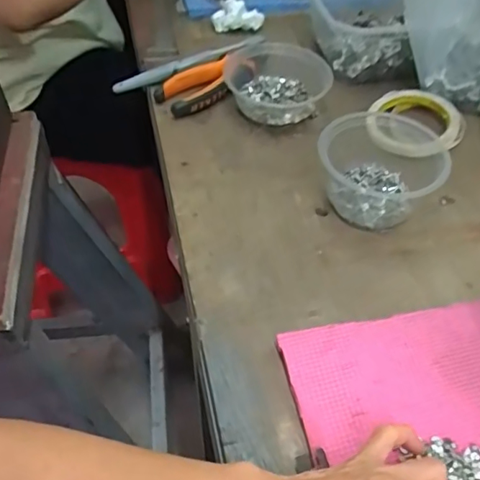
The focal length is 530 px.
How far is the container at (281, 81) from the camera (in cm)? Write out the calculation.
Opposite edges: (224, 80), (333, 80)
Actual size: about 12.3 cm
Apparent size = 333 - 224 = 109 px
Distance from the camera = focal length * actual size / apparent size = 530 * 12.3 / 109 = 59.8 cm
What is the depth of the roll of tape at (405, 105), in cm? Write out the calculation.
Opposite edges: (366, 123), (464, 123)
Actual size: about 10.7 cm
Apparent size = 464 - 366 = 98 px
Distance from the camera = focal length * actual size / apparent size = 530 * 10.7 / 98 = 57.9 cm
